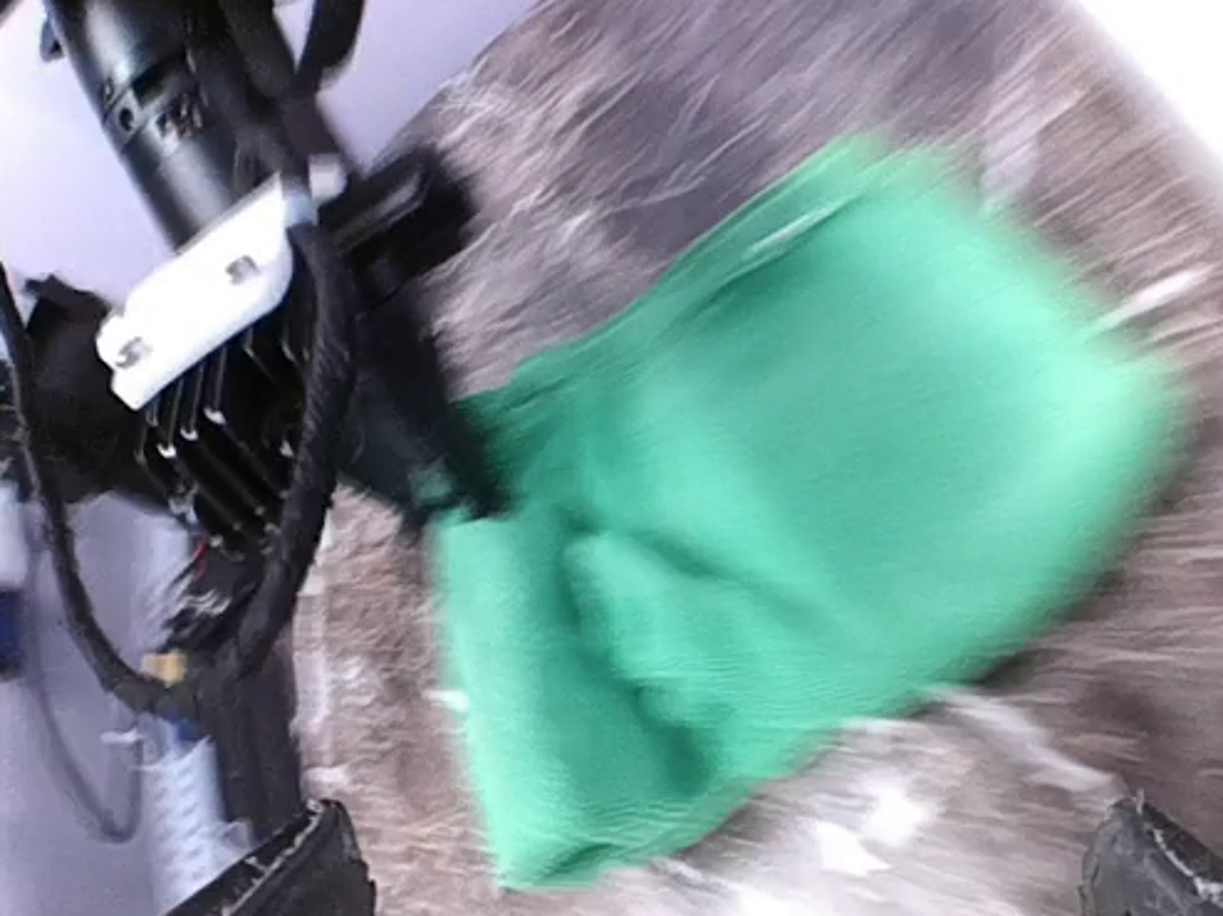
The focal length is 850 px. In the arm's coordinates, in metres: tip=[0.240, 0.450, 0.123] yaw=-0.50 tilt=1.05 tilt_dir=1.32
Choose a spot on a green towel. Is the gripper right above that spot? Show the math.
Green towel: at (833, 469)
Going straight down, the gripper lands at: (916, 873)
Gap right in the picture ≈ -0.010 m
Gap up in the picture ≈ 0.103 m
Picture right, in the arm's axes = (cos(yaw), sin(yaw)) = (cos(-0.50), sin(-0.50)) = (0.878, -0.479)
Picture up, in the arm's axes = (-sin(yaw), cos(yaw)) = (0.479, 0.878)
Move = gap right · picture right + gap up · picture up = -0.010 · (0.878, -0.479) + 0.103 · (0.479, 0.878) = (0.041, 0.095) m
Target = tip + move = (0.240, 0.450) + (0.041, 0.095) = (0.281, 0.545) m
Distance to move = √(0.041² + 0.095²) = 0.103 m
Lined up (within 0.02 m)? 0.103 ≥ 0.02, so no
